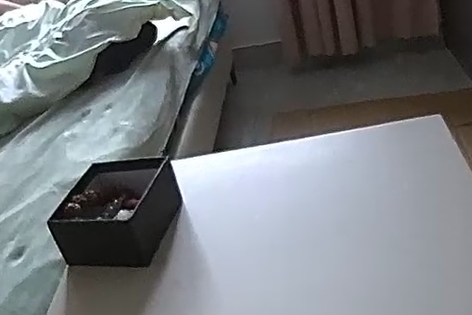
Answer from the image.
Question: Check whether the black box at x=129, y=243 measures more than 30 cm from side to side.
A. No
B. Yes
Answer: A. No

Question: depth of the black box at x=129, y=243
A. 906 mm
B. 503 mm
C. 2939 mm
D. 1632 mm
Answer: B. 503 mm

